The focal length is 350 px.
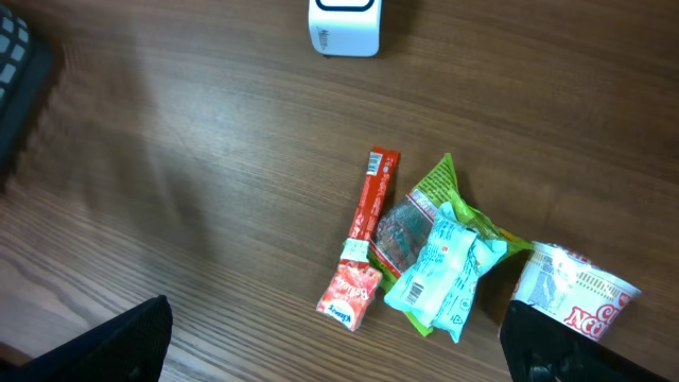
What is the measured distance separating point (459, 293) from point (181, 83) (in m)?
0.472

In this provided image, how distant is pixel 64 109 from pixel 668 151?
32.63 inches

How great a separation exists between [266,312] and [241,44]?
382mm

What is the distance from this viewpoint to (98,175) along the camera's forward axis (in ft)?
1.649

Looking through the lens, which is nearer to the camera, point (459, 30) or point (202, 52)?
point (459, 30)

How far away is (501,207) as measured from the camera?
41.2cm

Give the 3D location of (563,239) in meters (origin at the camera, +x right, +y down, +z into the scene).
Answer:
(0.264, 0.057, 0.395)

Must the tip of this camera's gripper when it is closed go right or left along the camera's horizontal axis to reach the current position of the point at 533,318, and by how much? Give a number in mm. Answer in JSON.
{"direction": "right", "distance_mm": 47}

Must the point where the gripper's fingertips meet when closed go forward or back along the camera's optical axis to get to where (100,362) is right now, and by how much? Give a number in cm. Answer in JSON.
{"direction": "back", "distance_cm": 2.7}

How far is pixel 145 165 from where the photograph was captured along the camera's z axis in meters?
0.494

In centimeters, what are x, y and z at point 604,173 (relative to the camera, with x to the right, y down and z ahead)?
(31.6, -1.9, 40.2)

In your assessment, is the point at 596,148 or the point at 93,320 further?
the point at 93,320

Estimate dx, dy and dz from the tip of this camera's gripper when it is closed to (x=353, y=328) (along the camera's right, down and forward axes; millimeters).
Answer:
(19, 115, 276)

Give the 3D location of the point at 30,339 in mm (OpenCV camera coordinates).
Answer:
(-425, 207, 474)

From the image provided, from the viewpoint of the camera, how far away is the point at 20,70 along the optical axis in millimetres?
513

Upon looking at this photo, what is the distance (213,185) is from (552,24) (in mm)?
496

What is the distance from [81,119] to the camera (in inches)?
20.70

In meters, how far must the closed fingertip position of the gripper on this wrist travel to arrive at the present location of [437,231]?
0.286

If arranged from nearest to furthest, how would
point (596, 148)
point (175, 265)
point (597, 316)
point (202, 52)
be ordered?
point (597, 316)
point (596, 148)
point (175, 265)
point (202, 52)

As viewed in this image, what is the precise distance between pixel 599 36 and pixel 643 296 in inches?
12.46

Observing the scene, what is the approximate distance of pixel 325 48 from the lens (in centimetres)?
46.7

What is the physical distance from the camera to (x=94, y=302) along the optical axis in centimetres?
46.8

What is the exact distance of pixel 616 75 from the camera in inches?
16.53

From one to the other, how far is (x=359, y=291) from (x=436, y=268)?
0.087m

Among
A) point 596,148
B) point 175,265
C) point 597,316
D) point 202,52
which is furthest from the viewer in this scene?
point 202,52

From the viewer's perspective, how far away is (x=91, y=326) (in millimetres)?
464

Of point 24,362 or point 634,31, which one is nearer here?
point 634,31
